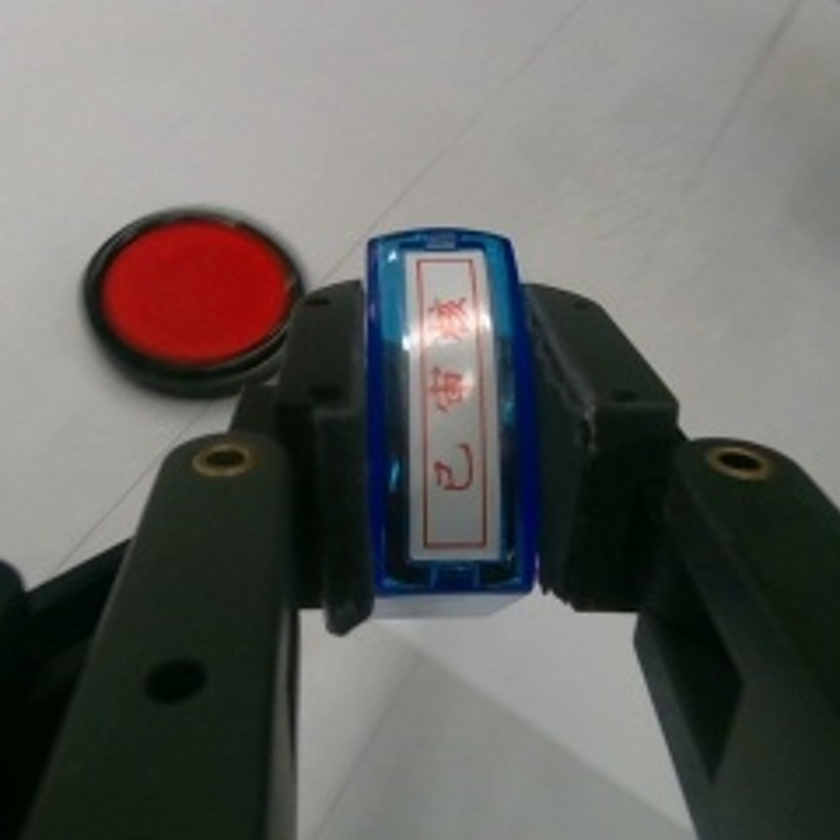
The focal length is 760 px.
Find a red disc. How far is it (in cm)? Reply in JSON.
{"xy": [194, 288], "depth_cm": 23.7}
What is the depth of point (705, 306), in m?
0.288
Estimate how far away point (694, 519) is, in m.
0.074
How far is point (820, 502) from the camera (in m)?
0.073
